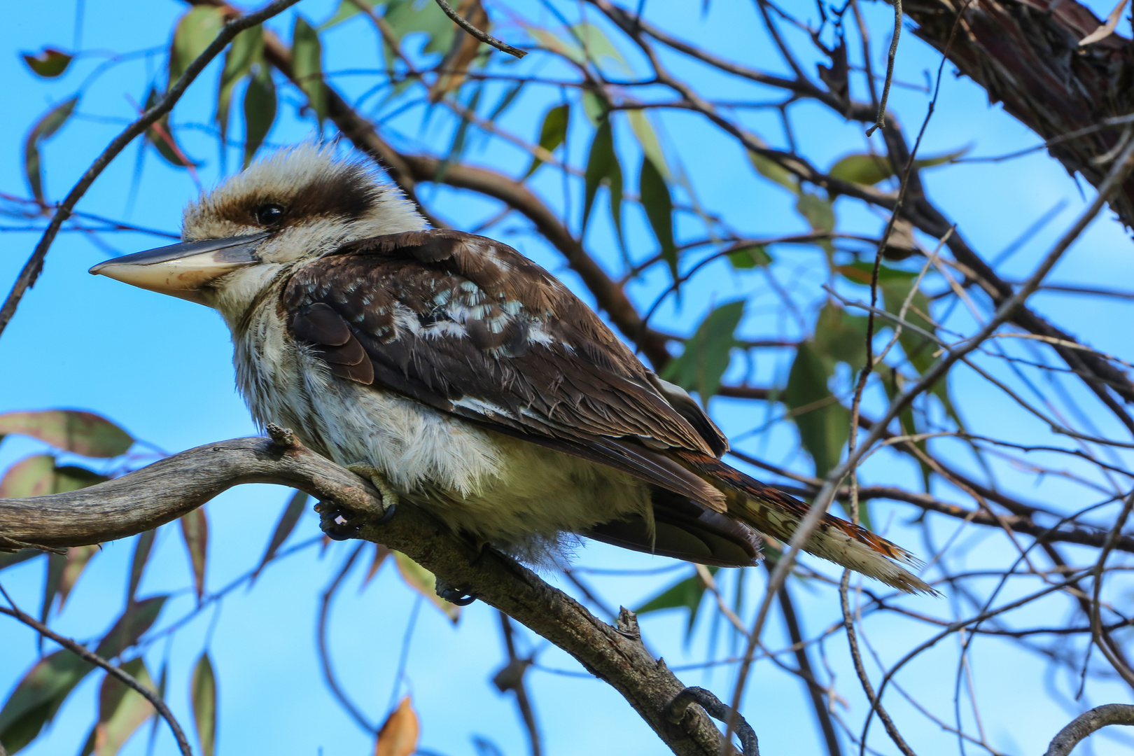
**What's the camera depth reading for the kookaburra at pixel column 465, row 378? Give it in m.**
The depth is 0.584 meters.

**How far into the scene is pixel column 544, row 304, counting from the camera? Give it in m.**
It's 0.628 meters away.

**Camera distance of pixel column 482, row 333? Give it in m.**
Roughly 0.607 meters from the viewpoint.

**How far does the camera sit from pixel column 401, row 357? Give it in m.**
Close to 0.589 meters.

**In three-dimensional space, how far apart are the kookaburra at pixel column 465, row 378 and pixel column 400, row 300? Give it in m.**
It comes to 0.054 meters.

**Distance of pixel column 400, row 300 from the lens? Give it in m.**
Depth: 0.616 meters.

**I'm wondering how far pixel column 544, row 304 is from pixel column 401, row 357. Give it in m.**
~0.073 meters

